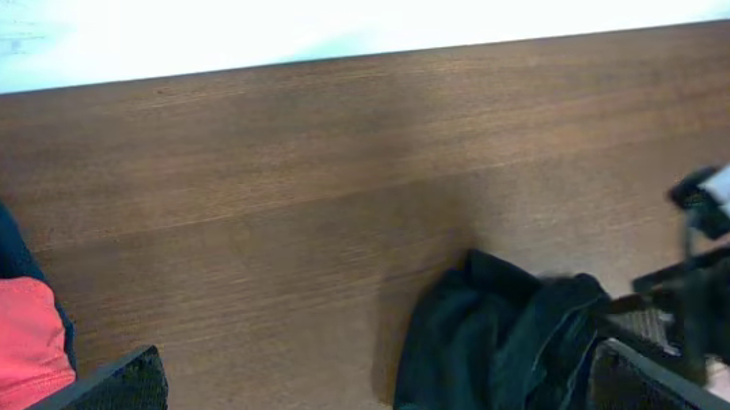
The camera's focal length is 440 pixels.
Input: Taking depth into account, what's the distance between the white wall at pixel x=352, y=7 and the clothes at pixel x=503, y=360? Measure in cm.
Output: About 34.4 cm apart.
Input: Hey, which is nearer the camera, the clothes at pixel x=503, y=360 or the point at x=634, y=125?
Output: It's the clothes at pixel x=503, y=360.
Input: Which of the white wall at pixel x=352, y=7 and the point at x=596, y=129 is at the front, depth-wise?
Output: It's the white wall at pixel x=352, y=7.
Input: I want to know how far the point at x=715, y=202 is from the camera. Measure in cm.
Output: The point at x=715, y=202 sits about 25.9 cm away.
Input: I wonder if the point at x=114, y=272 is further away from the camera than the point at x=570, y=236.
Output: No.
